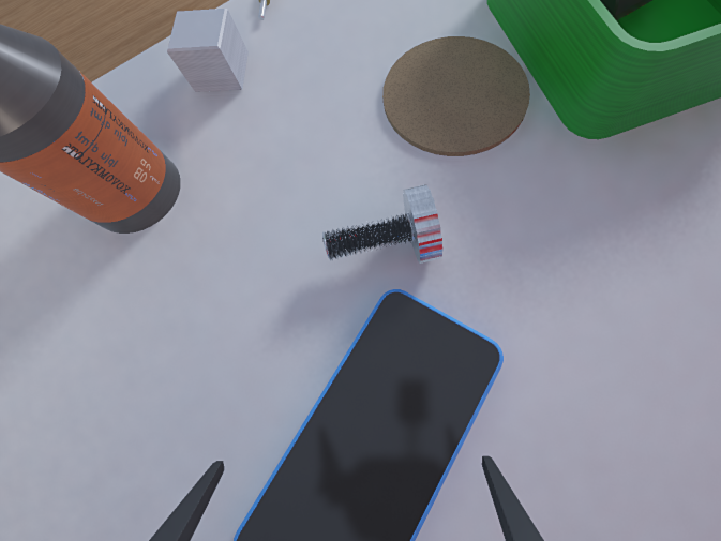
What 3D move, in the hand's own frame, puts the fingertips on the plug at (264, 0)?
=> 76 mm to the left, 197 mm up, 225 mm forward
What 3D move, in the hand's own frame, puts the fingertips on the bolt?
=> 15 mm to the right, 53 mm up, 94 mm forward
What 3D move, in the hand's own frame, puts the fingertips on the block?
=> 94 mm to the left, 150 mm up, 162 mm forward
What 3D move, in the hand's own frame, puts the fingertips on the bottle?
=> 125 mm to the left, 95 mm up, 85 mm forward
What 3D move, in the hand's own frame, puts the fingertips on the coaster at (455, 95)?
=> 55 mm to the right, 125 mm up, 165 mm forward
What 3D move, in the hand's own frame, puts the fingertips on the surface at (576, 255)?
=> 113 mm to the right, 38 mm up, 102 mm forward
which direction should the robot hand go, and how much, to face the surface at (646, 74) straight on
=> 134 mm to the right, 125 mm up
